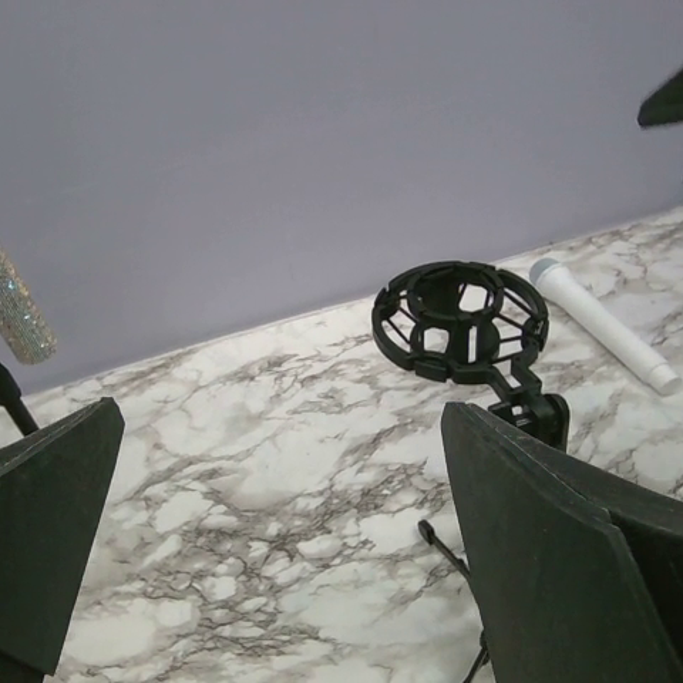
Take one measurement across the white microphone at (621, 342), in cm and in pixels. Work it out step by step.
Actual size ≈ 22.2 cm
Endpoints: (536, 263), (674, 391)
Apparent size = √((674 - 536)² + (391 - 263)²) = 188 px
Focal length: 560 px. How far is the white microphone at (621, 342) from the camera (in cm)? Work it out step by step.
Depth = focal length · actual size / apparent size = 560 · 22.2 / 188 = 66.1 cm
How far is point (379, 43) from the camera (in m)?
0.598
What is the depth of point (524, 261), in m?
0.803
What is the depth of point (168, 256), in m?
0.672
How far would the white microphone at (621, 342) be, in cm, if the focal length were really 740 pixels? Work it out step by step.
Depth = focal length · actual size / apparent size = 740 · 22.2 / 188 = 87.4 cm
